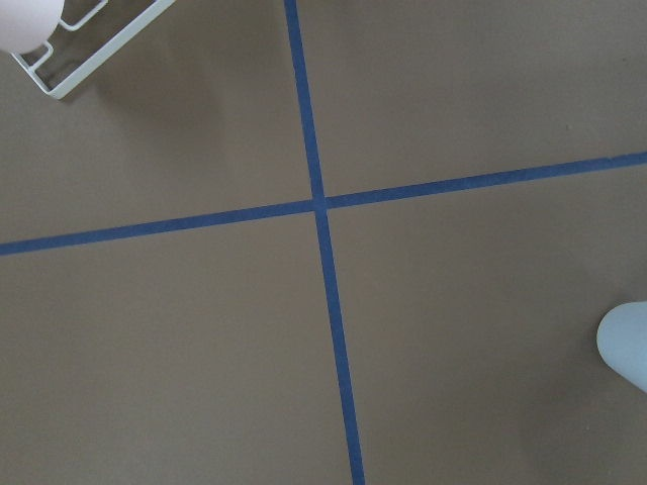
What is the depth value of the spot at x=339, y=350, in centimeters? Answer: Approximately 38.0 centimeters.
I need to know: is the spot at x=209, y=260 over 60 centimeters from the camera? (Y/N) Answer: N.
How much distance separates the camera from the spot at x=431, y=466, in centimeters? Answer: Approximately 37.7 centimeters.
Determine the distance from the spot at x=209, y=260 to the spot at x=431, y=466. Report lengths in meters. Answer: Approximately 0.244 meters.
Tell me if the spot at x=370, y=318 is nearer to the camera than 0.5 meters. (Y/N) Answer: Y.
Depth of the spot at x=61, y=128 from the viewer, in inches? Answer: Approximately 15.3 inches.
